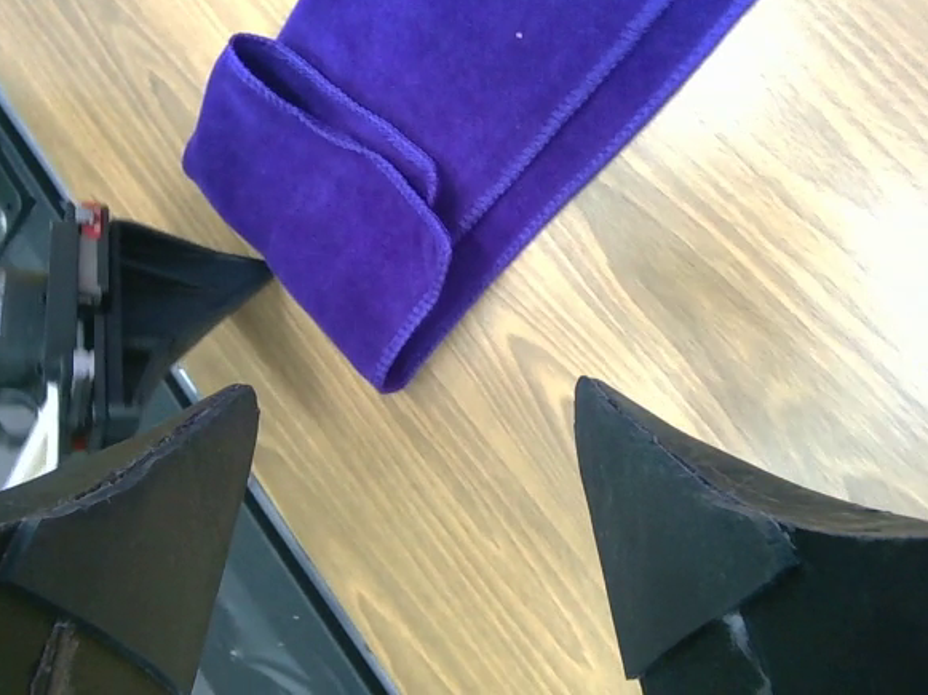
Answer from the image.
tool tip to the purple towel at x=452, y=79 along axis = 17 centimetres
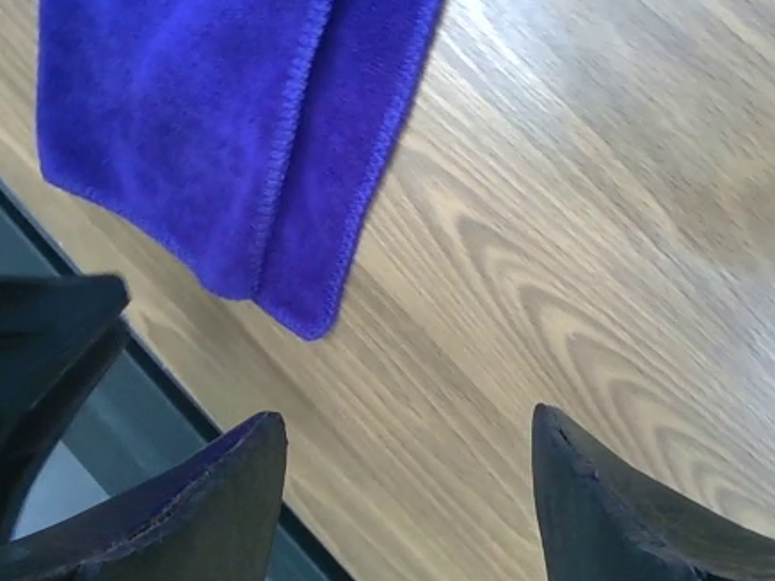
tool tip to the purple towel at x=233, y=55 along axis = 14 centimetres
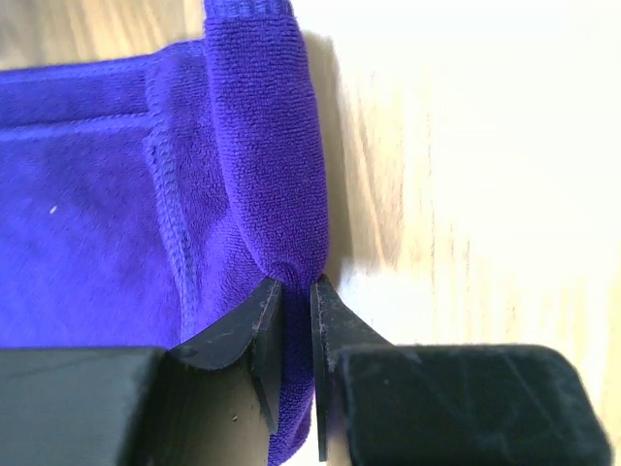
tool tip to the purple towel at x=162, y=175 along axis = 4 centimetres
